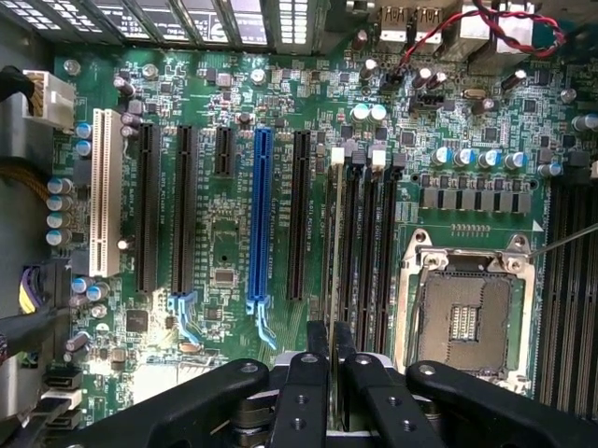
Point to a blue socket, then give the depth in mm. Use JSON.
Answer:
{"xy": [260, 215], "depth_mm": 190}

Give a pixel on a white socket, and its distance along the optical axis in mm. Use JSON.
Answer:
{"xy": [106, 191], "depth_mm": 182}

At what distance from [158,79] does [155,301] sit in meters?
0.120

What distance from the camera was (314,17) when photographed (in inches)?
6.21

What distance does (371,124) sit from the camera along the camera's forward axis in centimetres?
19.8

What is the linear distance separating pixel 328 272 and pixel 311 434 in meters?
0.128

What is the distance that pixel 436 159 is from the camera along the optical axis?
19.2 centimetres

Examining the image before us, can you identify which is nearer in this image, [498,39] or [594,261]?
[498,39]

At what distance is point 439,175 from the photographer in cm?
19.9

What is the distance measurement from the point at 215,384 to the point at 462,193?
158 mm

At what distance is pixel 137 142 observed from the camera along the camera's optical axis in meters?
0.194

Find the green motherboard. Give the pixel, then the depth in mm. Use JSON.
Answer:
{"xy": [224, 252], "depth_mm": 200}

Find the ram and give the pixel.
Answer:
[334, 261]

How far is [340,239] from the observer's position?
0.648 feet

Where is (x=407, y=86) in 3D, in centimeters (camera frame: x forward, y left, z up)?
(19.7, -5.9, 7.6)

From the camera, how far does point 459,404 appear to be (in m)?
0.091

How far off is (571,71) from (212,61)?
0.638ft

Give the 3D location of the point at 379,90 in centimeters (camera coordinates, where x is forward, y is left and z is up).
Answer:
(19.6, -4.4, 7.4)

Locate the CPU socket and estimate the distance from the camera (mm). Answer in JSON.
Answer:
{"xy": [465, 317], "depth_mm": 202}

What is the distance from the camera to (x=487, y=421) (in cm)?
8.5
